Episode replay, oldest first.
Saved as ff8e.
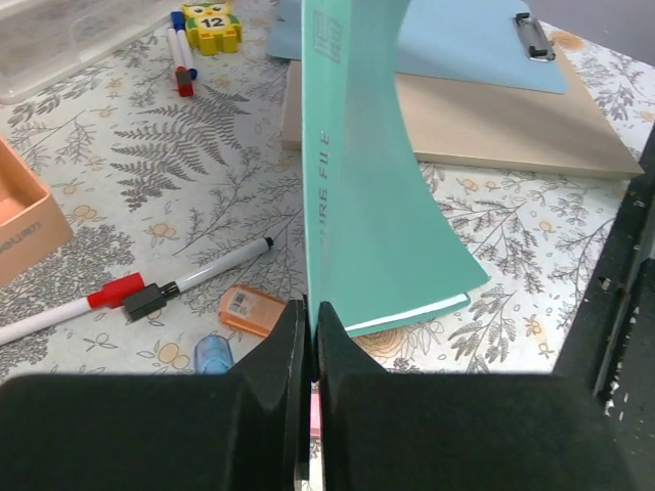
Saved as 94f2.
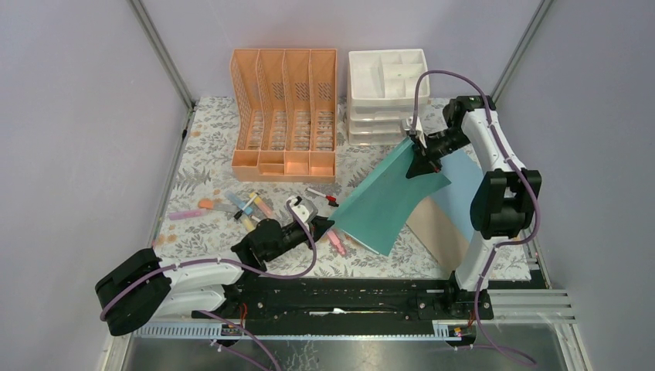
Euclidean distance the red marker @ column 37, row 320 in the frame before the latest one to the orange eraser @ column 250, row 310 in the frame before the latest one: 0.124 meters
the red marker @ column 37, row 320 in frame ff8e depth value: 0.254 meters
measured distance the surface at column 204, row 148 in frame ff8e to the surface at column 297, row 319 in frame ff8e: 0.280 meters
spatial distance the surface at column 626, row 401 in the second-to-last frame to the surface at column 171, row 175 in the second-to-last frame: 0.351 meters
